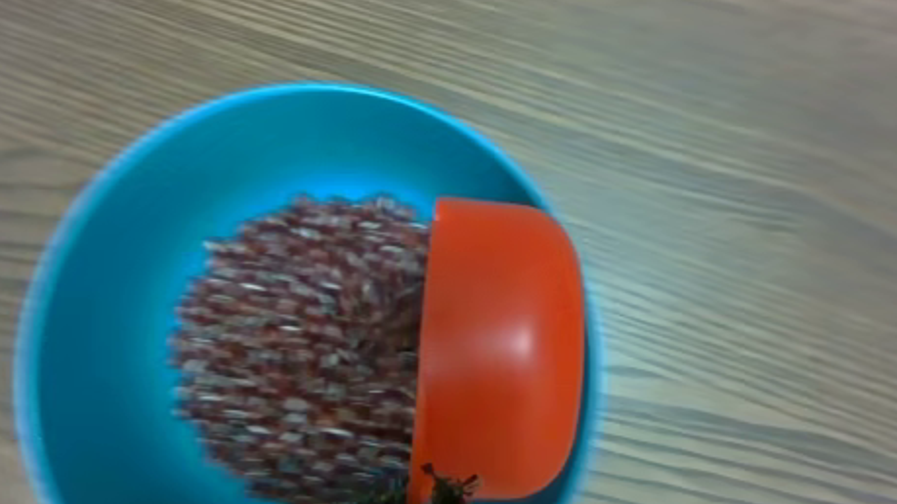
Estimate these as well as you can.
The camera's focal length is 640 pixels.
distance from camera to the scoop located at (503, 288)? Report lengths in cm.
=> around 11.7 cm
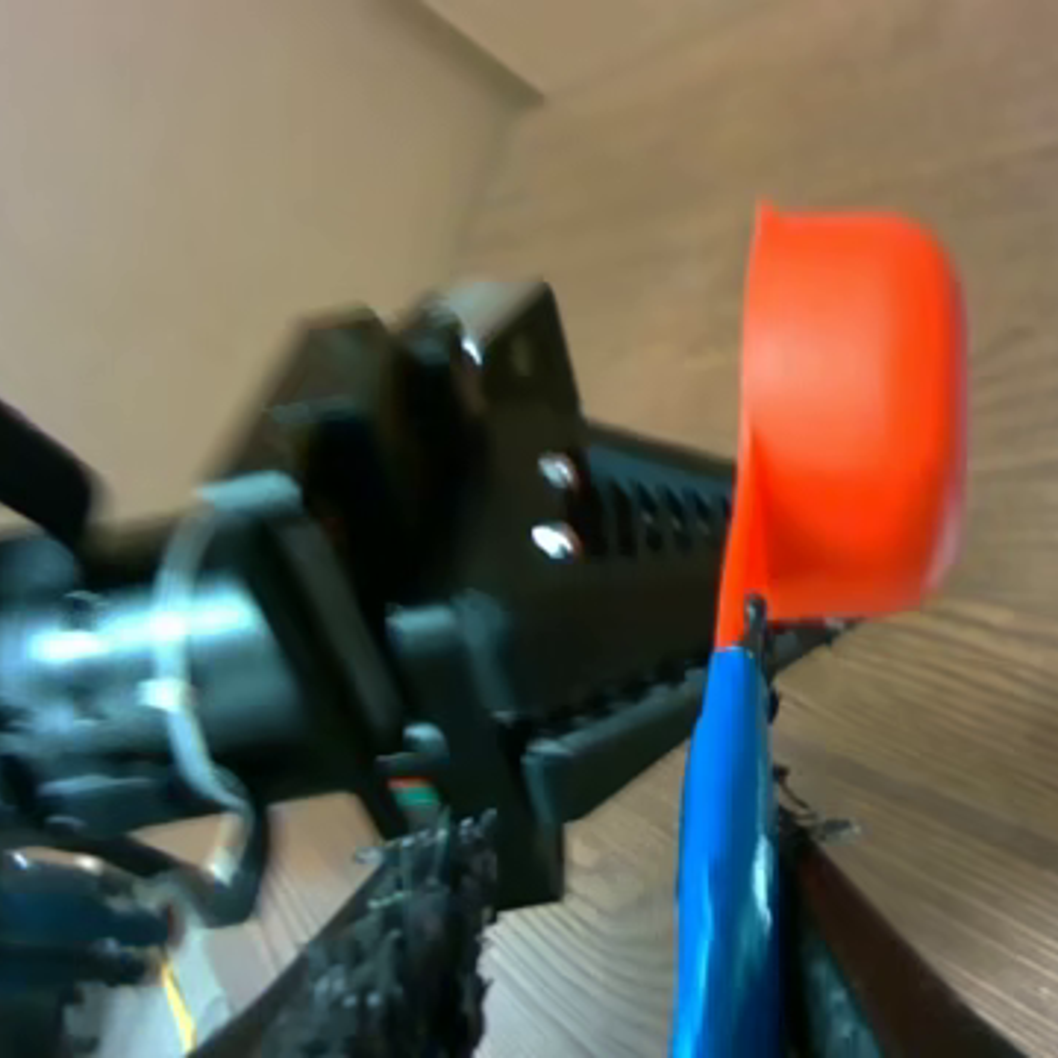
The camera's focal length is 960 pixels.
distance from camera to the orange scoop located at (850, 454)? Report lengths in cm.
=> around 12.3 cm
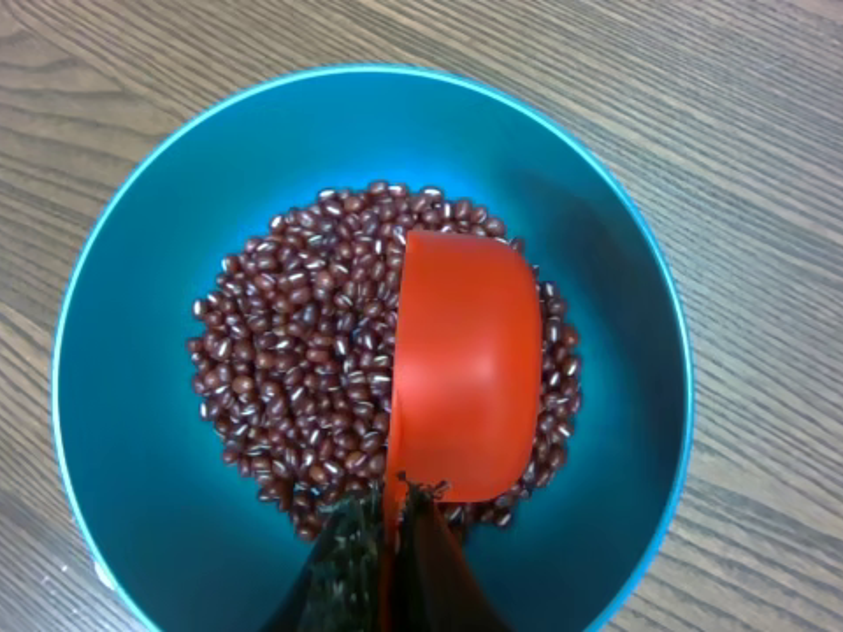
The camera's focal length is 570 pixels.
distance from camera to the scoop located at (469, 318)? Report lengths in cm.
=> around 11.0 cm
